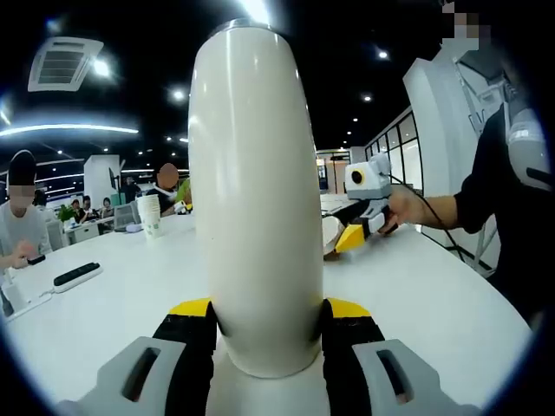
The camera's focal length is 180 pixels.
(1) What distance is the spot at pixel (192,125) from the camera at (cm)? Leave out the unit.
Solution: 7.5
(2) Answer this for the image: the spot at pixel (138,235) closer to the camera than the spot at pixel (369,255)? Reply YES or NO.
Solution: NO
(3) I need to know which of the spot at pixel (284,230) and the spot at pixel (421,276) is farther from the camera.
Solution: spot at pixel (421,276)
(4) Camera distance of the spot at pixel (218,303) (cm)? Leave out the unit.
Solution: 8.0
